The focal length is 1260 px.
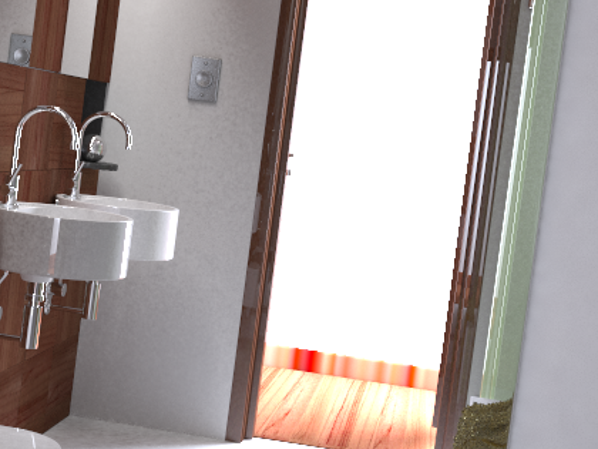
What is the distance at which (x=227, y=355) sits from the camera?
2178 millimetres

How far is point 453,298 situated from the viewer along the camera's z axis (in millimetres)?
2129

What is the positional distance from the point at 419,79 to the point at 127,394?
740 mm

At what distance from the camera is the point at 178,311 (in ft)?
7.17

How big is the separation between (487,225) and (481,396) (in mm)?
287

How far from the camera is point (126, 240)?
7.18ft

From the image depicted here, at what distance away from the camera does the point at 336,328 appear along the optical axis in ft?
7.07

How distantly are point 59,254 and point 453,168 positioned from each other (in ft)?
2.29

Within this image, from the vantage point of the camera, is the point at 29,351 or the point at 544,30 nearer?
the point at 544,30

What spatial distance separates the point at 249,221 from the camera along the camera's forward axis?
7.09 ft

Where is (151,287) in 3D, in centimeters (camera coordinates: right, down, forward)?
(-25, 11, 219)

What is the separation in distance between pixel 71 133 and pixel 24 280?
0.89 feet

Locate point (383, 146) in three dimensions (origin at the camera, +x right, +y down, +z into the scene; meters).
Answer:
(0.14, -0.13, 2.13)

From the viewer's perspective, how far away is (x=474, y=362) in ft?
6.99

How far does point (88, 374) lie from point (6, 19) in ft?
2.08

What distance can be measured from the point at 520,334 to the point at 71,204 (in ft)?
2.62

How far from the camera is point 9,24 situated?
2.19 metres

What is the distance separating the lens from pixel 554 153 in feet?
6.94

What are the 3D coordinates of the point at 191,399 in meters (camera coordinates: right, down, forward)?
(-0.19, 0.30, 2.19)
